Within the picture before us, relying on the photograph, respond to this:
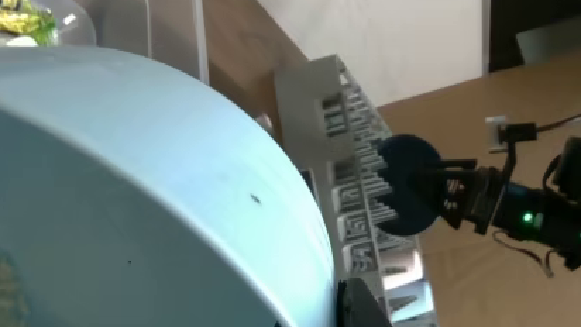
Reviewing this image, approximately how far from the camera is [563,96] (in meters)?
1.07

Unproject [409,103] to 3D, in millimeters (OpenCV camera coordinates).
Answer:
(323, -162, 1211)

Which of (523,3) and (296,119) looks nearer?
(296,119)

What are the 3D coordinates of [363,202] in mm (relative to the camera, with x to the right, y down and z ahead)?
(98, 51, 611)

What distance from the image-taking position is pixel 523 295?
3.358 ft

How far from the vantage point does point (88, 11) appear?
30.8 centimetres

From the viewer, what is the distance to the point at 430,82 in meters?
1.15

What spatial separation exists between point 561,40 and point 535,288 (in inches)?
23.78

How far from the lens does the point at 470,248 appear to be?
3.569 ft

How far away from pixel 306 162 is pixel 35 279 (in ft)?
1.71

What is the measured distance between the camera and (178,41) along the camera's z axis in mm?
273

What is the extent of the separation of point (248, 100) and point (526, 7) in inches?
27.22

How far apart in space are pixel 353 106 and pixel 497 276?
1.927 feet

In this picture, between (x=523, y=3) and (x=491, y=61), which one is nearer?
(x=523, y=3)

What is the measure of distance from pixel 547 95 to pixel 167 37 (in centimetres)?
108.6

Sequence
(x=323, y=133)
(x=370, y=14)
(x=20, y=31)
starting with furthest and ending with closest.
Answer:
1. (x=370, y=14)
2. (x=323, y=133)
3. (x=20, y=31)

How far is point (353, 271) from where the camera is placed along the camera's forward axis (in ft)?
1.97

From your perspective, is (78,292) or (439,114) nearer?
(78,292)

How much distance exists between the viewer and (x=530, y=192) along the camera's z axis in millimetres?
483

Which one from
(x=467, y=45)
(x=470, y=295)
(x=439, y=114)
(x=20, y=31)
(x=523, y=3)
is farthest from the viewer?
(x=439, y=114)

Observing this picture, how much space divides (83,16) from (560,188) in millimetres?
480

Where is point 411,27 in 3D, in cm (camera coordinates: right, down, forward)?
(23.9, -27.0, 87.8)

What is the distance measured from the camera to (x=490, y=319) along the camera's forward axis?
104.3 cm
